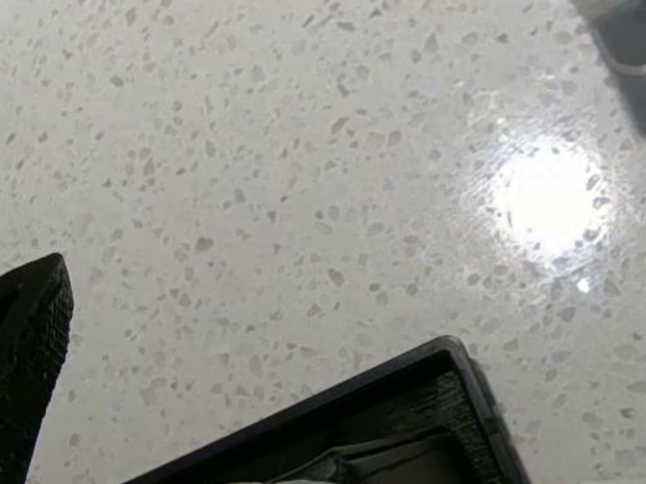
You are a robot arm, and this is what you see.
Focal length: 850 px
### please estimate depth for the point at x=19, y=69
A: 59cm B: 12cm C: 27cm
C: 27cm

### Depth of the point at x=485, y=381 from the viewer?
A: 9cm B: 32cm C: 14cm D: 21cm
D: 21cm

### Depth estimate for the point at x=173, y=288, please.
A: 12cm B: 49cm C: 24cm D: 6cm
C: 24cm

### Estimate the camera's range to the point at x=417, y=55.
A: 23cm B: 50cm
A: 23cm

